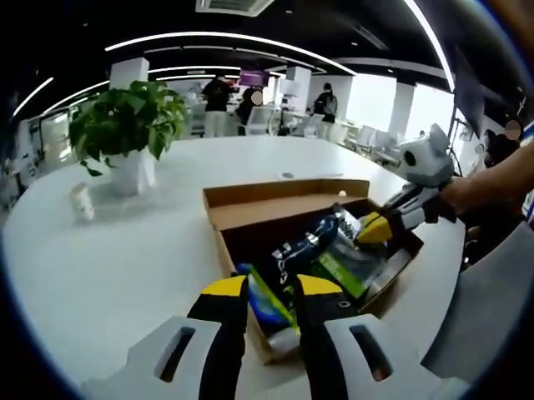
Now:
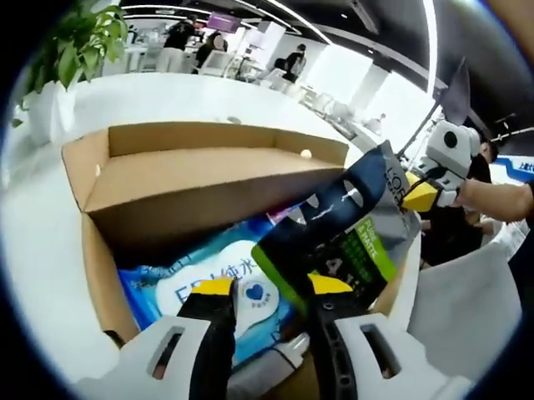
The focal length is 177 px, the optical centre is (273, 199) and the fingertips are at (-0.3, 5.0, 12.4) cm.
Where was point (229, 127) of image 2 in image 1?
[287, 183]
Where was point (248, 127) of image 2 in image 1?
[299, 181]
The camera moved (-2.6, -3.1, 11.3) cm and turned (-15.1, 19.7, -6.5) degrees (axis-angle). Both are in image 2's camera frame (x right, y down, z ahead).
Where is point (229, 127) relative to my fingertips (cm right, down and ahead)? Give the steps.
Match in image 1: (287, 183)
Lens distortion: small
Without the rotation = (287, 183) rotated by (15.1, -19.7, 6.5) degrees = (228, 130)
Shift in y = 130 - 127 = 3 px, too small to triangulate
Depth: about 25.6 cm
Right of the camera: about -6.8 cm
Down from the camera: about -11.2 cm
From the fingertips = (right, down, depth) - fingertips = (-6.8, -11.2, 25.6) - (-0.3, 5.0, 12.4) = (-6.5, -16.2, 13.2) cm
If I closed now, would that point be between the fingertips? no
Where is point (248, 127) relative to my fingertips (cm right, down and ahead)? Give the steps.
Match in image 1: (299, 181)
Lens distortion: small
Without the rotation = (299, 181) rotated by (15.1, -19.7, 6.5) degrees = (242, 130)
Shift in x = 242 - 248 = -6 px, too small to triangulate
Depth: about 28.0 cm
Right of the camera: about -4.2 cm
Down from the camera: about -12.3 cm
From the fingertips = (right, down, depth) - fingertips = (-4.2, -12.3, 28.0) - (-0.3, 5.0, 12.4) = (-3.9, -17.3, 15.6) cm
If I closed now, would that point be between the fingertips? no
